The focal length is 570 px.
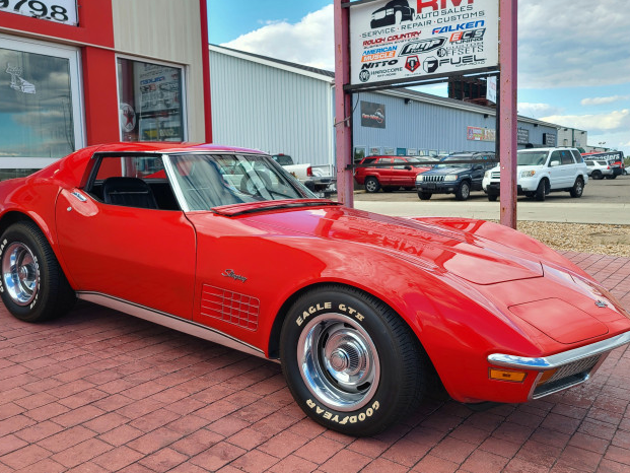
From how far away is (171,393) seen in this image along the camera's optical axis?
3010mm

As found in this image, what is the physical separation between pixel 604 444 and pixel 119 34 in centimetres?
746

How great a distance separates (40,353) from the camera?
11.6ft

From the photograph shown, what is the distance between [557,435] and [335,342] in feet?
3.71

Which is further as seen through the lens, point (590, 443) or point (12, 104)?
point (12, 104)

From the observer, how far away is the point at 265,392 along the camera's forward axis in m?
3.04

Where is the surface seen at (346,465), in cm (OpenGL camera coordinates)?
(13, -95, -236)

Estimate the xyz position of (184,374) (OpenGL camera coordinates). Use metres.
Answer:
(-0.76, -0.79, -3.28)

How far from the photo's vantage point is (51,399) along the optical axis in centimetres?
289

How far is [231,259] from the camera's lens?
2887 mm

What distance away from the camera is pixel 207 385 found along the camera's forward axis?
10.3 ft

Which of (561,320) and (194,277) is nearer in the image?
(561,320)

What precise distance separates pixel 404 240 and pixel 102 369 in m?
1.91

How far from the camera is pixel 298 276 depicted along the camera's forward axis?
2622mm

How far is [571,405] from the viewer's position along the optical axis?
300 centimetres

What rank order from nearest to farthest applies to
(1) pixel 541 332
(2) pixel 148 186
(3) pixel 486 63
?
1. (1) pixel 541 332
2. (2) pixel 148 186
3. (3) pixel 486 63

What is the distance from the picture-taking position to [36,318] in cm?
406

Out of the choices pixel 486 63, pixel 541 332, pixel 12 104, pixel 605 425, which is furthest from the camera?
pixel 12 104

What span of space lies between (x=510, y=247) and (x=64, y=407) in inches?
98.0

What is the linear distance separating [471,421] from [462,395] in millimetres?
558

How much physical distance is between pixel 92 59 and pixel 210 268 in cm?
565

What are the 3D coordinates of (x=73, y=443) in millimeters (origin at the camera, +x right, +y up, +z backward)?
(-1051, -899, -2469)

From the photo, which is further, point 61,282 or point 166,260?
point 61,282
